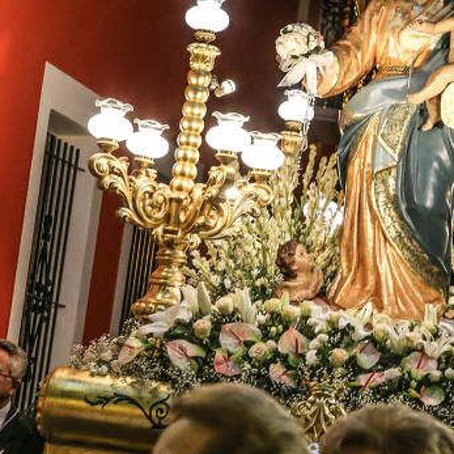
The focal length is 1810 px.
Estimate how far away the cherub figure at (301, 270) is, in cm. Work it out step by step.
Edge pixels: (295, 239), (295, 302)
Real size ≈ 30.5 cm
Size in pixels = 302 − 239 = 63 px
Distance = focal length × real size ÷ size in pixels = 1810 × 30.5 ÷ 63 = 876.3 cm
